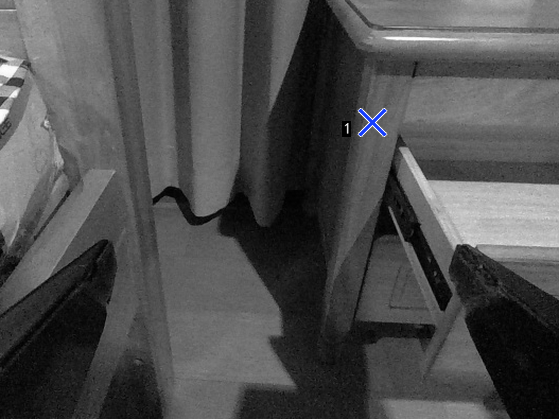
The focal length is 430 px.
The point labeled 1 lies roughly 33.4 cm from the fingertips.
